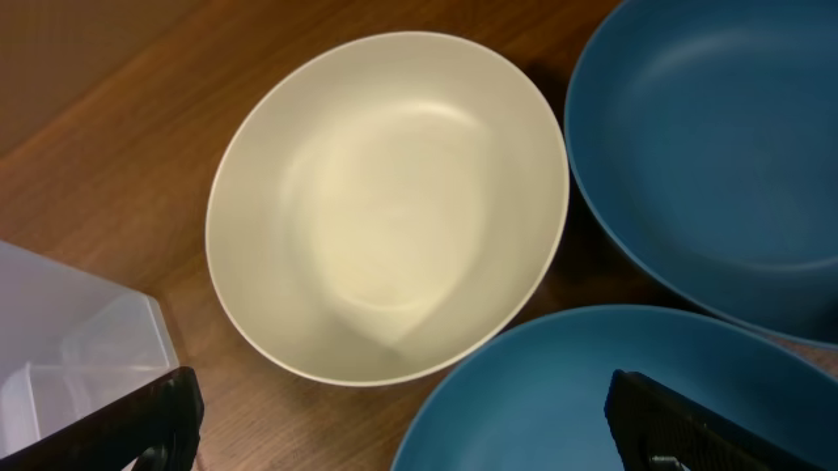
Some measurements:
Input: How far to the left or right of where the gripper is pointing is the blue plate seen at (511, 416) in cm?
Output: Right: 4.6 centimetres
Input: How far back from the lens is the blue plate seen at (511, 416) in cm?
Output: 20.6 centimetres
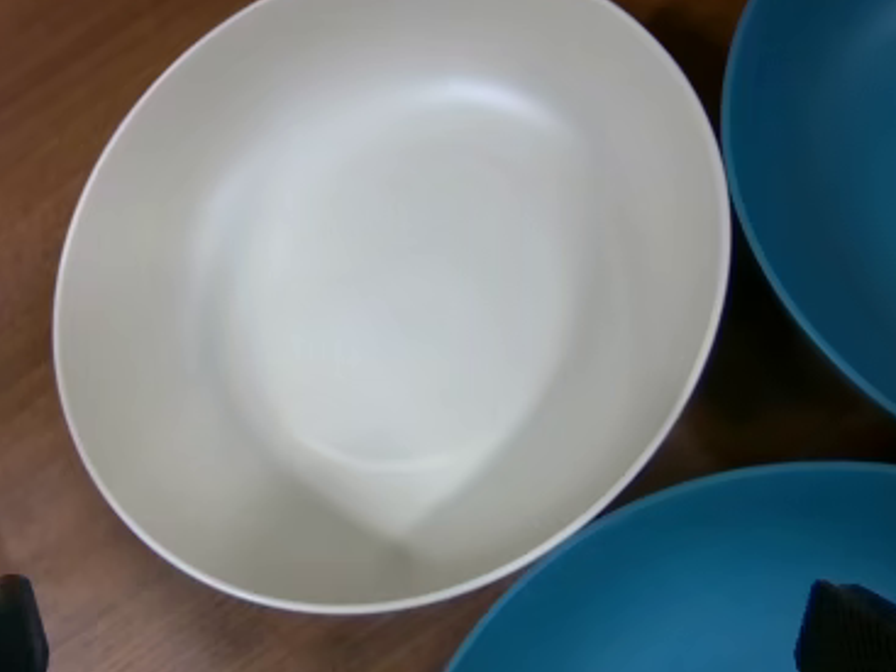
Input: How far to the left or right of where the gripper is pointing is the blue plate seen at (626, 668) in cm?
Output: Right: 4.8 centimetres
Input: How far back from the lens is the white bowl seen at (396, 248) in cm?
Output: 27.7 centimetres
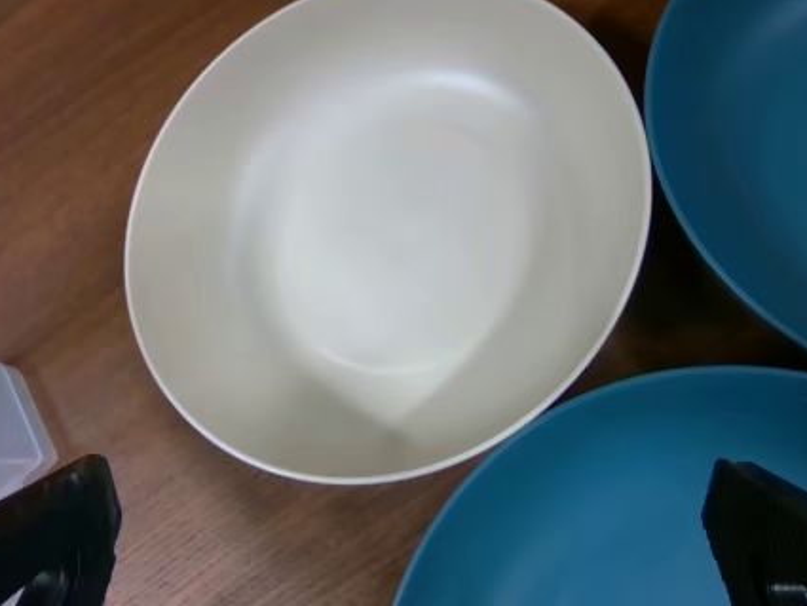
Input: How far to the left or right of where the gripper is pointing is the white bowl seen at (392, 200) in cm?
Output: Left: 1.7 centimetres
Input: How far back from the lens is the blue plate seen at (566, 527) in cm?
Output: 20.6 centimetres
